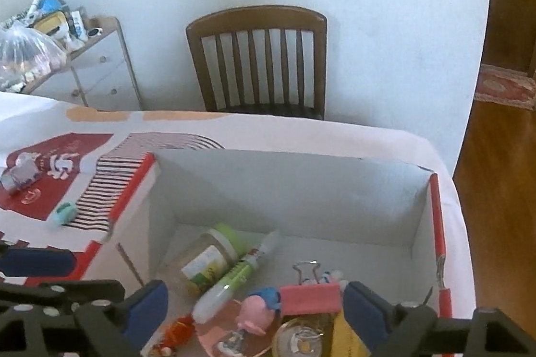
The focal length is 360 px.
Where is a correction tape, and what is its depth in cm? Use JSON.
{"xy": [301, 349], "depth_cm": 26.4}
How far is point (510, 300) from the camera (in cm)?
101.4
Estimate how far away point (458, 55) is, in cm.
94.6
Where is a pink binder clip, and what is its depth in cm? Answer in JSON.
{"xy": [310, 296], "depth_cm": 28.1}
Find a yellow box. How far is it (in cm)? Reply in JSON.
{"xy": [347, 344], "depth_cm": 25.9}
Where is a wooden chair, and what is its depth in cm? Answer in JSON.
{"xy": [260, 58], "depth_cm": 113.3}
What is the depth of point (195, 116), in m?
0.589
